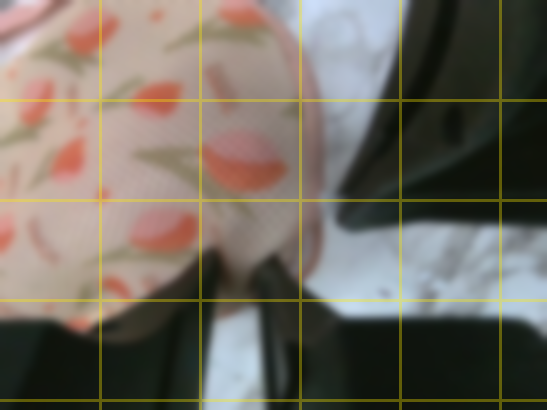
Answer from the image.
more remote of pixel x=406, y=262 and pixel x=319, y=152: pixel x=406, y=262
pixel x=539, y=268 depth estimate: 22.9 centimeters
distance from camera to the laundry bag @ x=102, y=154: 13.7 centimeters
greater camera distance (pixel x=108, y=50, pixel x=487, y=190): pixel x=108, y=50
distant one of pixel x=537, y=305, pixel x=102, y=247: pixel x=537, y=305
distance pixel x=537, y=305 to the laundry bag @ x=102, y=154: 25.5 centimeters
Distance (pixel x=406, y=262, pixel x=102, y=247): 17.1 centimeters
